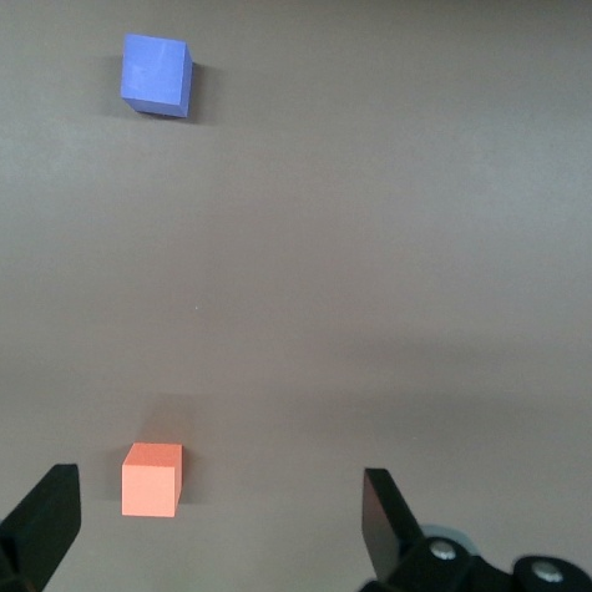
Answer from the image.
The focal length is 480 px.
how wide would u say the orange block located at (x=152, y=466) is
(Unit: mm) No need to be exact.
Best guess: 66 millimeters.
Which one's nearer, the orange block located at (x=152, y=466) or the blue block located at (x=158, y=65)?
The blue block is closer.
